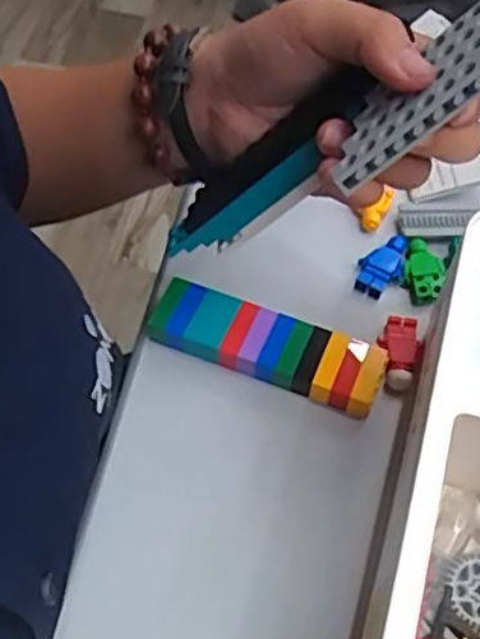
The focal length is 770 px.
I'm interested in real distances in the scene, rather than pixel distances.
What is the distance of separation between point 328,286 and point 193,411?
0.107m

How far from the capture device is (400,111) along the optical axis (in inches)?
10.28

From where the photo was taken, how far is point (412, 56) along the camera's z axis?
10.10 inches

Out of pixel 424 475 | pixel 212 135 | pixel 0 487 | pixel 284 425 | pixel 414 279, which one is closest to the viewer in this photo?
pixel 0 487

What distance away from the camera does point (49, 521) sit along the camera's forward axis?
9.85 inches

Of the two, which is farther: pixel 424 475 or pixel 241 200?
pixel 241 200

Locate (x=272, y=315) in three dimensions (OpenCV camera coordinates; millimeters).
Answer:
(16, -2, 385)

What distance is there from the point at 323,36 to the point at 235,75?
45 mm

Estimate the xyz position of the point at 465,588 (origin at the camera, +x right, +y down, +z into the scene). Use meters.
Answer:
(0.087, 0.104, 0.290)

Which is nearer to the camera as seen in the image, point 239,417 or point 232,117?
point 232,117

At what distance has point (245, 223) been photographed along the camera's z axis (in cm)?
32.9

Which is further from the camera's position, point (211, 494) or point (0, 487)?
point (211, 494)

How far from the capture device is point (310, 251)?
1.406 ft

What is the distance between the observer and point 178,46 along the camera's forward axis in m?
0.324

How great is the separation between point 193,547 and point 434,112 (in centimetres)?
20.3

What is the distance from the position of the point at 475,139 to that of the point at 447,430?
0.363ft

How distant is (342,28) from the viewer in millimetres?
267

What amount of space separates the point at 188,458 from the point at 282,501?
48 mm

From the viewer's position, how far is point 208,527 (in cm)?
33.7

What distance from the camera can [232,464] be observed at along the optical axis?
35.4cm

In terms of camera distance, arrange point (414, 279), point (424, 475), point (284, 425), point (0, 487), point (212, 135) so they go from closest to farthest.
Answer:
point (0, 487)
point (424, 475)
point (212, 135)
point (284, 425)
point (414, 279)

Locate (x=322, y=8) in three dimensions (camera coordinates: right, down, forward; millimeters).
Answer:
(29, -110, 274)

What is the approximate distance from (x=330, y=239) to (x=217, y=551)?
0.186 m
